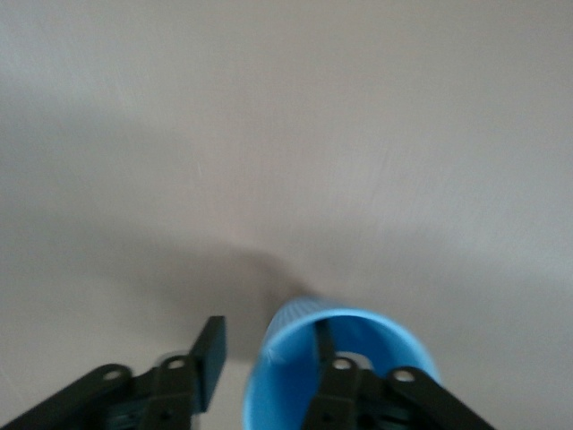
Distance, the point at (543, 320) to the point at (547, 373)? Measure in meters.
approx. 0.04 meters

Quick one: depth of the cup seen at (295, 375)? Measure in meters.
approx. 0.21 meters

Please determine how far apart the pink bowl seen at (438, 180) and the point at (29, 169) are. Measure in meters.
no pink bowl in this image

